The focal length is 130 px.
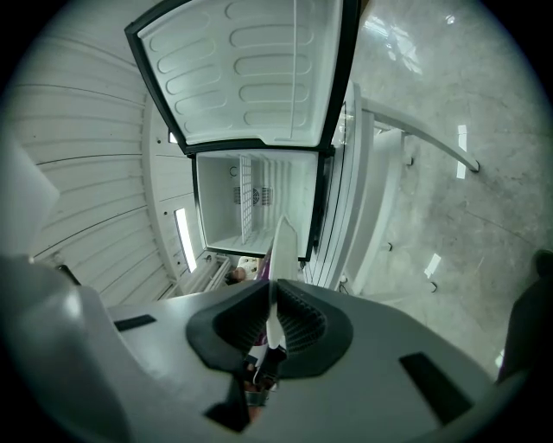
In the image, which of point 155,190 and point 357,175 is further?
point 155,190

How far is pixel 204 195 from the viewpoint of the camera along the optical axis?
47.1cm

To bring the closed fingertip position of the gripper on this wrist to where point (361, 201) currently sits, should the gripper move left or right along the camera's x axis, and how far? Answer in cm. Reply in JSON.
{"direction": "right", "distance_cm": 22.6}

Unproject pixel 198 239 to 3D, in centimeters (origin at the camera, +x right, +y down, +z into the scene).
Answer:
(-185.1, 49.0, 282.8)

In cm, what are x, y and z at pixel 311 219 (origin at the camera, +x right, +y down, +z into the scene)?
(12.3, 0.2, 44.3)

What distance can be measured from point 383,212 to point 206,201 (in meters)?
0.676

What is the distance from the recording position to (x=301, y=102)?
0.222 metres

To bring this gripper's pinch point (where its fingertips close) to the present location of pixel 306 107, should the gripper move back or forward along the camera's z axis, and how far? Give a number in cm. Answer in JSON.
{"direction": "forward", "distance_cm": 12.3}

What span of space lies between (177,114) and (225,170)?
345 millimetres

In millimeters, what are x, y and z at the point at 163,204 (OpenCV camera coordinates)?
(-1852, -232, 1760)

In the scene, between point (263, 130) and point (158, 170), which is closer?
point (263, 130)

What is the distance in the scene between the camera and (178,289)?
2.008 metres

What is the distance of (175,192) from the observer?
2021 millimetres

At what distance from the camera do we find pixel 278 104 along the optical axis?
0.764 feet

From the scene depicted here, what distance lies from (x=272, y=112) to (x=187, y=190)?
9.082ft

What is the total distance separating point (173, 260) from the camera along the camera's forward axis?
1.876m

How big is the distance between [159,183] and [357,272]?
8.515 feet

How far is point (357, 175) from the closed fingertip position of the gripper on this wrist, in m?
0.300

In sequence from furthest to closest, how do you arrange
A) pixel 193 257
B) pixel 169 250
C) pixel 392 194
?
pixel 193 257
pixel 169 250
pixel 392 194

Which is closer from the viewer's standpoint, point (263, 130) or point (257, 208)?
point (263, 130)

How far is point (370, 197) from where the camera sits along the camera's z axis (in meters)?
0.468

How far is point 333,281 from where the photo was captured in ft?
1.295

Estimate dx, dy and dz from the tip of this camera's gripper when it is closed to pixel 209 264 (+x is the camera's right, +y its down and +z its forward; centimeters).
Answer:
(-185.7, 122.9, 322.1)

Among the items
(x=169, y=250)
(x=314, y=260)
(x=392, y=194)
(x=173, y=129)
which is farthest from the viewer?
(x=169, y=250)

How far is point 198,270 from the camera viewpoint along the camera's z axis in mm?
2781

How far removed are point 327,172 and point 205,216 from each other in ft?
1.626

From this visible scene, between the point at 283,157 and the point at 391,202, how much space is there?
1.412ft
